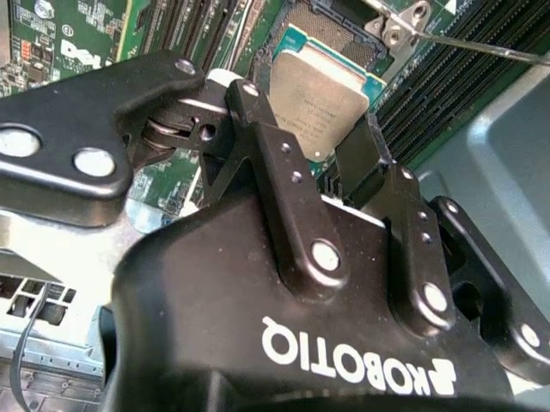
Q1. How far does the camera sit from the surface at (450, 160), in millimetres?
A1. I'd estimate 188 millimetres.

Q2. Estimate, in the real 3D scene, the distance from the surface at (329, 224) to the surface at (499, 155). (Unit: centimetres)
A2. About 14.1 centimetres apart.

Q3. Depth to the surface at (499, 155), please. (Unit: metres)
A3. About 0.166 metres from the camera.

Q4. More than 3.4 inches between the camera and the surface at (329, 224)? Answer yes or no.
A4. no

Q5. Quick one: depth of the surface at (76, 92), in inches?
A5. Around 2.6 inches.

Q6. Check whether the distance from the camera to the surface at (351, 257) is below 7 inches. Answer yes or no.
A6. yes

